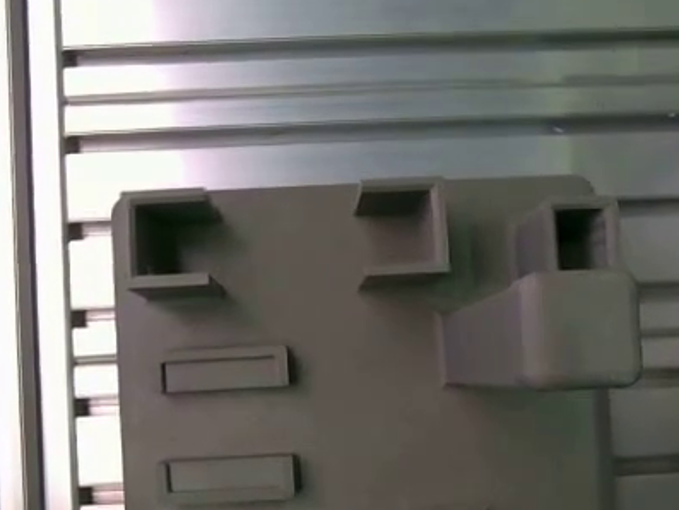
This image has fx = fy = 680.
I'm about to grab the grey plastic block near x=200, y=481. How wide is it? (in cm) Just about 1.9 cm.
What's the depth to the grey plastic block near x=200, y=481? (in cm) The grey plastic block near x=200, y=481 sits about 28.9 cm away.
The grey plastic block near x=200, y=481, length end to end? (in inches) About 2.2 in.
